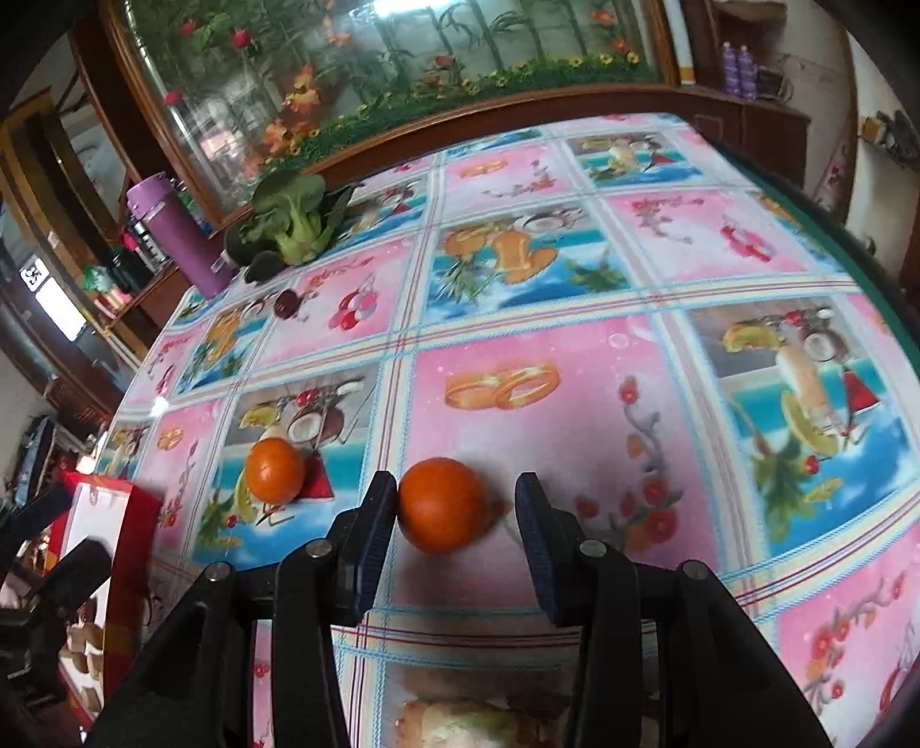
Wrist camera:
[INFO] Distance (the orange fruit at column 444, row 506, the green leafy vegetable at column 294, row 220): 32.6 cm.
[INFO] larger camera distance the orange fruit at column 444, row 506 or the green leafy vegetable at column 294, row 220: The green leafy vegetable.
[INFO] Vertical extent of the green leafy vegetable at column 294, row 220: 8.9 cm.
